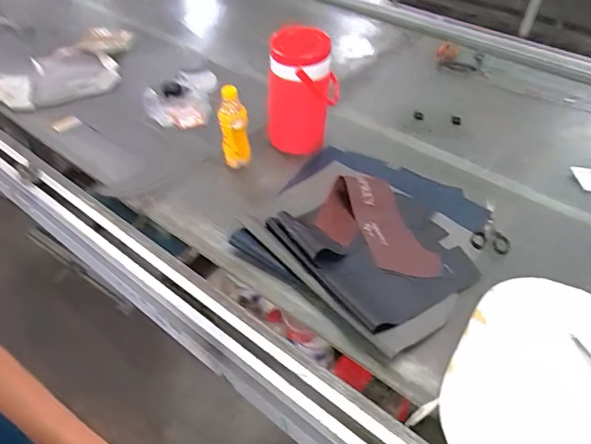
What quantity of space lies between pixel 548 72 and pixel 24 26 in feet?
5.19

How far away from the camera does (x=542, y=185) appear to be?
40.54 inches

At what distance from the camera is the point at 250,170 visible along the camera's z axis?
3.461 feet

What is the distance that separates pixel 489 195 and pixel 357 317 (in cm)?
46.4

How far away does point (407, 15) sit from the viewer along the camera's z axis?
1.57 m

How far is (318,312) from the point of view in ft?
2.60

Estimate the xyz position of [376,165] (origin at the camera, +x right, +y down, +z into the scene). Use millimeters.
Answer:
(182, -128, 1076)

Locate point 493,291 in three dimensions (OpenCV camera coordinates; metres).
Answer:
(0.343, 0.120, 0.824)

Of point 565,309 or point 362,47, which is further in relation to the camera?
point 362,47

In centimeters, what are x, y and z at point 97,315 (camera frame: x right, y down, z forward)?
(-66.0, 31.3, 158.2)

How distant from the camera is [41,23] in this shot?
1559 millimetres

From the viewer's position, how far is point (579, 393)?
689mm

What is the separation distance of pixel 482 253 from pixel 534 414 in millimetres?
310

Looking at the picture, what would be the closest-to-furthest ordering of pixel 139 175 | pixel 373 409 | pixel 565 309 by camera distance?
pixel 373 409
pixel 565 309
pixel 139 175

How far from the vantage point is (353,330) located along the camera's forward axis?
2.479 feet

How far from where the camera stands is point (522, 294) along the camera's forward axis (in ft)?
2.68

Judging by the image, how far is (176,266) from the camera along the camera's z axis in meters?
0.83

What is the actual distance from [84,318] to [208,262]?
0.92 m

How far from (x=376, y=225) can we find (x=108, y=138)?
644 millimetres

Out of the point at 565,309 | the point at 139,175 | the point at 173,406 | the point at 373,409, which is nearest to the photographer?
the point at 373,409

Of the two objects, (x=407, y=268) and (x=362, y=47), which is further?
(x=362, y=47)

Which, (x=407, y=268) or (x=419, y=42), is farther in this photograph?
(x=419, y=42)

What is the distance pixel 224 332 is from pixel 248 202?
1.026 feet
